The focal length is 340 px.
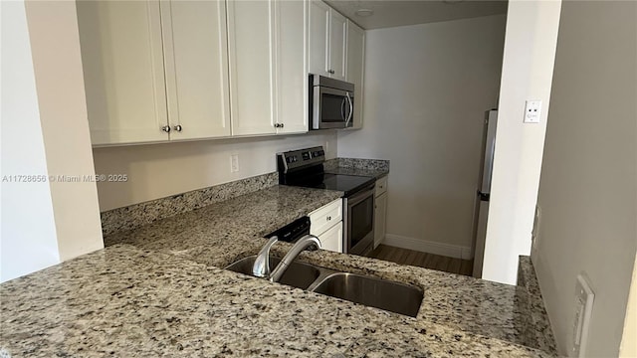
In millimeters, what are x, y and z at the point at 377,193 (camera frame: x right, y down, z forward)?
(605, 147, 3441)

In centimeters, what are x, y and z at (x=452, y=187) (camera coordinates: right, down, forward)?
(138, 9, 348)

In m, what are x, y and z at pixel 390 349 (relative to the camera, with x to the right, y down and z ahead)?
(0.13, 0.30, 0.59)

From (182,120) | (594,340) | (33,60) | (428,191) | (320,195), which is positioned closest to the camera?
(594,340)

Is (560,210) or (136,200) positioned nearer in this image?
(560,210)

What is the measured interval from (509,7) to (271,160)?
6.05 feet

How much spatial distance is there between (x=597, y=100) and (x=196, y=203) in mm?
1921

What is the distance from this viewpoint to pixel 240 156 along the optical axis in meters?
2.39

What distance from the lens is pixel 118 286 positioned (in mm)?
827

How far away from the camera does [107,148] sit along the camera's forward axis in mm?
1541

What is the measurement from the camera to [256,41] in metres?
2.00

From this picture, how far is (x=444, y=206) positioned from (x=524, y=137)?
1829 mm

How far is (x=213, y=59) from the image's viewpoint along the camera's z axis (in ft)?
5.58

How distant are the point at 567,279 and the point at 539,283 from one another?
0.32 metres

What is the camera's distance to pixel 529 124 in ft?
5.87

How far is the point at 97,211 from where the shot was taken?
107 cm

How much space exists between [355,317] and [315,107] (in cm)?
207

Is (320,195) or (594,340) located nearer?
(594,340)

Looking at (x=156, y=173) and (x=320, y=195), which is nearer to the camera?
(x=156, y=173)

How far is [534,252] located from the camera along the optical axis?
1.00 meters

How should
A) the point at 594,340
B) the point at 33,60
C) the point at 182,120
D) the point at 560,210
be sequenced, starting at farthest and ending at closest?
the point at 182,120, the point at 33,60, the point at 560,210, the point at 594,340

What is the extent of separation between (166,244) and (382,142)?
108 inches

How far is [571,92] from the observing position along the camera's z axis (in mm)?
696
